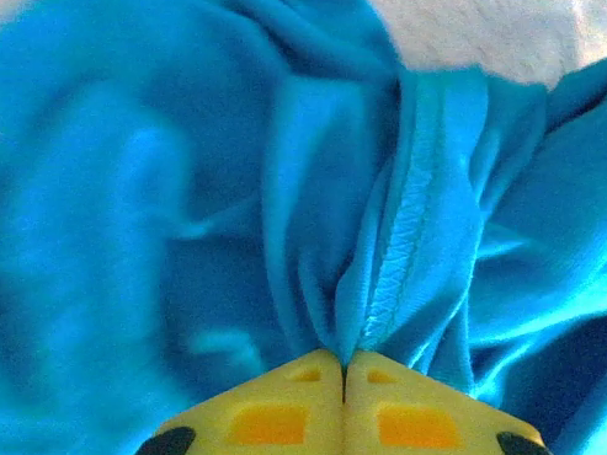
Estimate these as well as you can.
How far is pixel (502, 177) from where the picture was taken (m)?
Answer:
Roughly 0.119 m.
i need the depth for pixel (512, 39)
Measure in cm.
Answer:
Somewhere near 20.2 cm.
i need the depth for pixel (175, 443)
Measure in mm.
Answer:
I'd estimate 63 mm.
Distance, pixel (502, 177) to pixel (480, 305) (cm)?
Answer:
About 3.3 cm, straight-line.
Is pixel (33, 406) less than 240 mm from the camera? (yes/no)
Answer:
Yes
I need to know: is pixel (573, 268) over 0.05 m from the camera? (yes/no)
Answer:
Yes
